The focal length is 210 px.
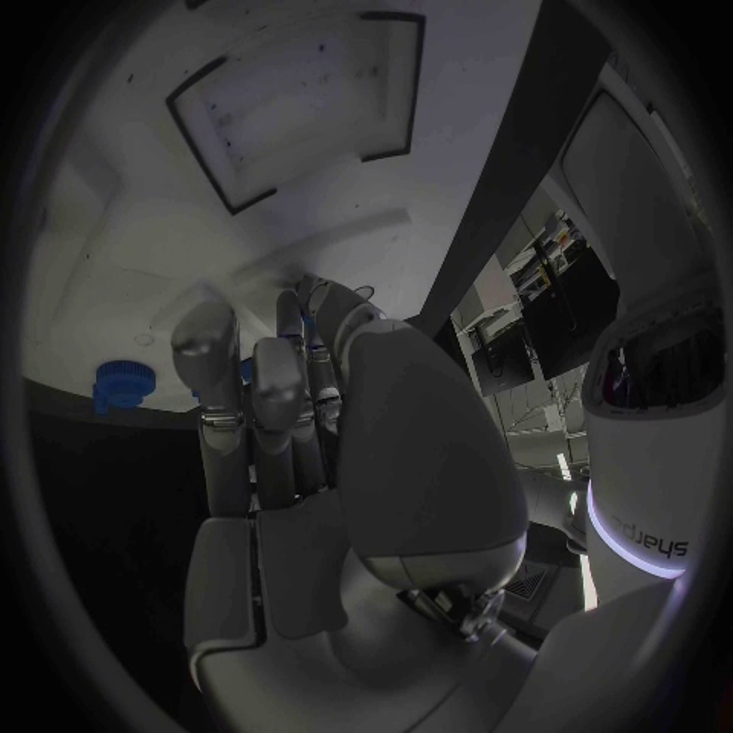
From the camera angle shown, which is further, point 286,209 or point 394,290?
point 394,290

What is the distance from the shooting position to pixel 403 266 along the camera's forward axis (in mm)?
154

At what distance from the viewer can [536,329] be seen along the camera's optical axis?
0.83m

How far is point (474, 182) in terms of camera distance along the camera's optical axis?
99 millimetres

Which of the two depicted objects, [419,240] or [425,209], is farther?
[419,240]

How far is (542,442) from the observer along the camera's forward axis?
2352 mm

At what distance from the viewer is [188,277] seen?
0.09m

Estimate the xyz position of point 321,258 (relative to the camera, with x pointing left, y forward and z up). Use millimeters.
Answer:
(23, 113, 50)

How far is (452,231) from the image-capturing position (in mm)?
139

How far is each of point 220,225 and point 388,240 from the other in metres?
0.09

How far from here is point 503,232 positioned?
0.527 feet

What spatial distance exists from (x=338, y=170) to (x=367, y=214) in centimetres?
3.1

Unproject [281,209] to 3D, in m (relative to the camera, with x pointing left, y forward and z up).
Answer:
(0.038, 0.082, 0.059)

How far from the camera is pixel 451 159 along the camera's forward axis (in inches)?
3.26

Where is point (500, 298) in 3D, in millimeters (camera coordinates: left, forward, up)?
(-990, 1244, 381)

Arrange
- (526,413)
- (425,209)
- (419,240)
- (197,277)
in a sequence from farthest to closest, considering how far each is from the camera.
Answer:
1. (526,413)
2. (419,240)
3. (425,209)
4. (197,277)

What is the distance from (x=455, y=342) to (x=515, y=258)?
626mm

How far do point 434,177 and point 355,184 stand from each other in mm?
46

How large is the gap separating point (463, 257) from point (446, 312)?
0.14 meters

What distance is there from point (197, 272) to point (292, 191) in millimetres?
63

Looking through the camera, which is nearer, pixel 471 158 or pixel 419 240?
pixel 471 158

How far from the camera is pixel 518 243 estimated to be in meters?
0.72

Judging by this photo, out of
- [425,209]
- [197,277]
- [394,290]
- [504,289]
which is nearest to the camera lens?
[197,277]
